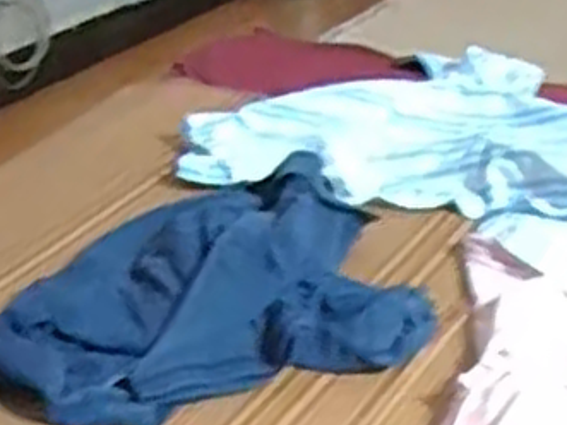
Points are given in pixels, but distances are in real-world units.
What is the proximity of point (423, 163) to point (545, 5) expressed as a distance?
60.1cm

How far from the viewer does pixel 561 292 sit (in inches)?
35.16

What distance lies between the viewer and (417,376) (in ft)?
2.727

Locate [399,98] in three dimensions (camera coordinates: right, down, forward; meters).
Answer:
(0.127, -0.124, 1.217)

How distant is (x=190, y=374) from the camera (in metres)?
0.830

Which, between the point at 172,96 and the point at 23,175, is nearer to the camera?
the point at 23,175

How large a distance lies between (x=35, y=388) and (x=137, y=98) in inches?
22.90

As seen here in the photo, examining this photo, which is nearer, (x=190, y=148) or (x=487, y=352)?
(x=487, y=352)

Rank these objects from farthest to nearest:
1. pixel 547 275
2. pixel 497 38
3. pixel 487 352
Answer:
pixel 497 38, pixel 547 275, pixel 487 352

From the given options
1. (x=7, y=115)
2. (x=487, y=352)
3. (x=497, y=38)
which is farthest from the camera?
(x=7, y=115)

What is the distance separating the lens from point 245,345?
85.6 centimetres

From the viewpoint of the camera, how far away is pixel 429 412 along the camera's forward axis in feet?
2.579

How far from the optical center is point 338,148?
1208 mm

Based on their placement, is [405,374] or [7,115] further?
[7,115]

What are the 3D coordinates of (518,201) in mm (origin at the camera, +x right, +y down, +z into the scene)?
(219, -10, 1041)

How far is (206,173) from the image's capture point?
1.130 m

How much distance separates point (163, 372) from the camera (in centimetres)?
82.5

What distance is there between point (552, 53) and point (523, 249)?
0.675 metres

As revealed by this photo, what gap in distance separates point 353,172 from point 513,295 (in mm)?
352

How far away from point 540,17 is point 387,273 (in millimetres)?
811

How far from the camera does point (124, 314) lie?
91.7 cm

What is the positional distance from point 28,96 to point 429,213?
181.2 cm

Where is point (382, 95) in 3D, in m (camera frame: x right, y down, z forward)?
(0.109, -0.128, 1.225)
